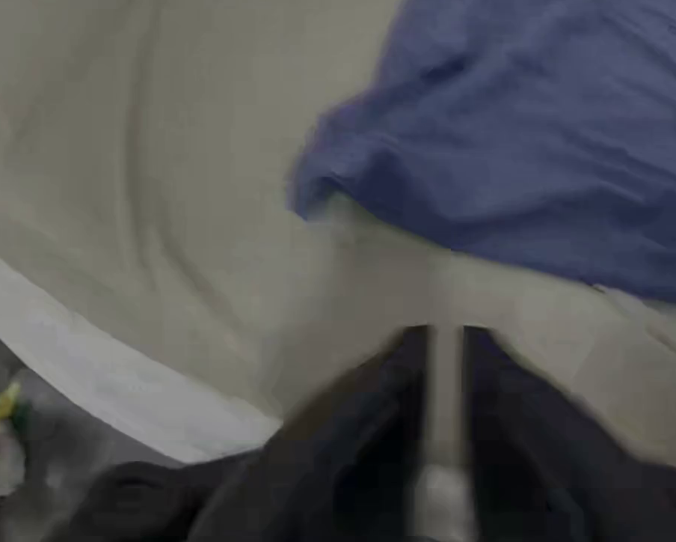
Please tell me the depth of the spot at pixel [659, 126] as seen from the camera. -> 23.2 centimeters
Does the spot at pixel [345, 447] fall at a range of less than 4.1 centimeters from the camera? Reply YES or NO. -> NO
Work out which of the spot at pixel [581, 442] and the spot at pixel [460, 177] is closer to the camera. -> the spot at pixel [581, 442]
